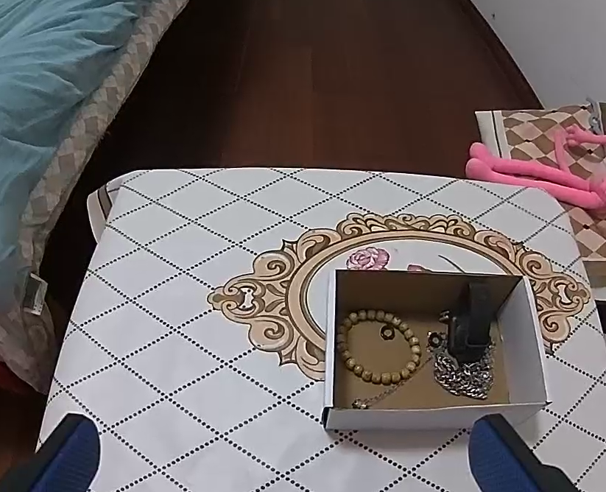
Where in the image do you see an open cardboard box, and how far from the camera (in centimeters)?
(529, 331), 35.1 centimeters

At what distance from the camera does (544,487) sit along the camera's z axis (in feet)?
0.242

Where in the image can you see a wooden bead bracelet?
[378, 347]

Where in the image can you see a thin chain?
[378, 398]

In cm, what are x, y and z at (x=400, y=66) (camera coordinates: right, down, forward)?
(35.7, -65.5, 152.9)

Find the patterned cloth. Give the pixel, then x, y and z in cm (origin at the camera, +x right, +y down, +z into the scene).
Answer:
(205, 448), at (-8.3, 17.3, 35.3)

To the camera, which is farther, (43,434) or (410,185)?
(410,185)

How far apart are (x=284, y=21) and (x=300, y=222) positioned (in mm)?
1563

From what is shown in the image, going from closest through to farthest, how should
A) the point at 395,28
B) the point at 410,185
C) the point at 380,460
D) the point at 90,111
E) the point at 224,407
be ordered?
the point at 380,460 → the point at 224,407 → the point at 410,185 → the point at 90,111 → the point at 395,28

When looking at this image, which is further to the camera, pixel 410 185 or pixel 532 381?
pixel 410 185

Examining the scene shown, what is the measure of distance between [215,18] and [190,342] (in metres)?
1.793

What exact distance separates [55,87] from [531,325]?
0.652 meters

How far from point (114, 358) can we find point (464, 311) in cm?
33.3

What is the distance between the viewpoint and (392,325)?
41.8cm

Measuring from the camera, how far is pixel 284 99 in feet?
4.573

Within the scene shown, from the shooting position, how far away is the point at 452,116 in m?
1.362

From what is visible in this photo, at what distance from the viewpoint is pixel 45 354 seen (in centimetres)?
54.8

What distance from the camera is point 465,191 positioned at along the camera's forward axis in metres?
0.532

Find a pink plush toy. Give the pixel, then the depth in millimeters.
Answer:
(595, 161), 861 millimeters

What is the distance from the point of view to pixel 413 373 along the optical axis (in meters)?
0.393

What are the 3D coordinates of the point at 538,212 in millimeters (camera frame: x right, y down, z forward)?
(296, -47, 513)

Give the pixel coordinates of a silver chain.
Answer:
(464,376)

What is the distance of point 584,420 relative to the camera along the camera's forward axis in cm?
35.7
